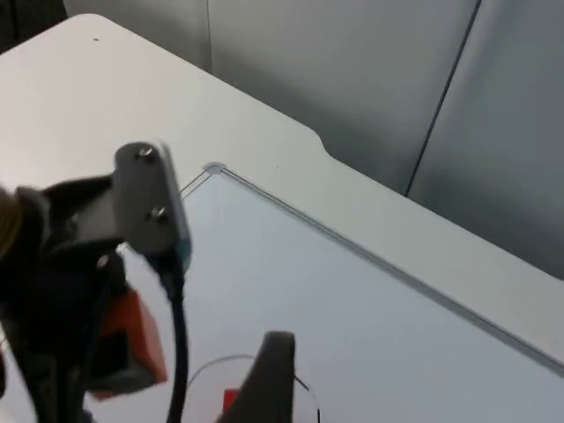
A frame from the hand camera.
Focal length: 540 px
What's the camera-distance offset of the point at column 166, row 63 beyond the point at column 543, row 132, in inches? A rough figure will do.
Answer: 10
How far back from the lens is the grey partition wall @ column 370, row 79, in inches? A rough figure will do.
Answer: 28
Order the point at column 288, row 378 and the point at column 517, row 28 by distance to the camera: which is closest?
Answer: point at column 288, row 378
